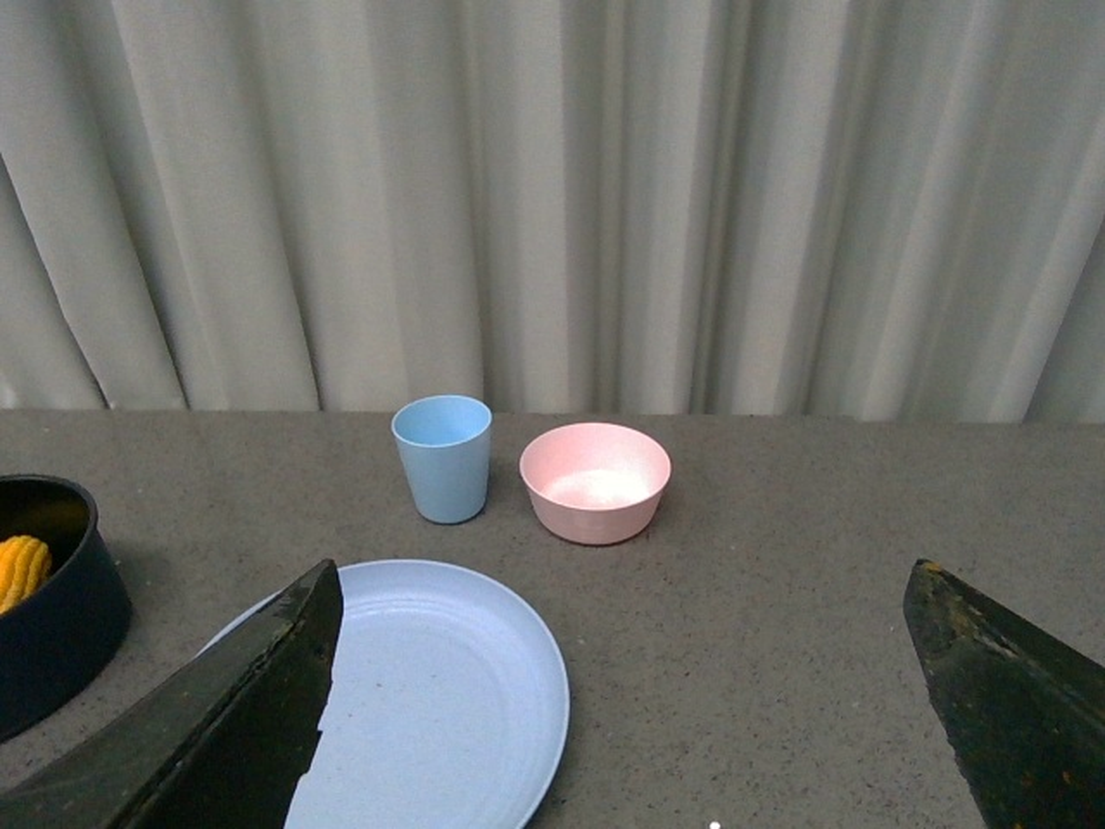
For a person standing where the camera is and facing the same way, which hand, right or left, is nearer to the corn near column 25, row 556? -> left
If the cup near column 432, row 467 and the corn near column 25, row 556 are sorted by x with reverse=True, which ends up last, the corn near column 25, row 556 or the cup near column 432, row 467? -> the corn
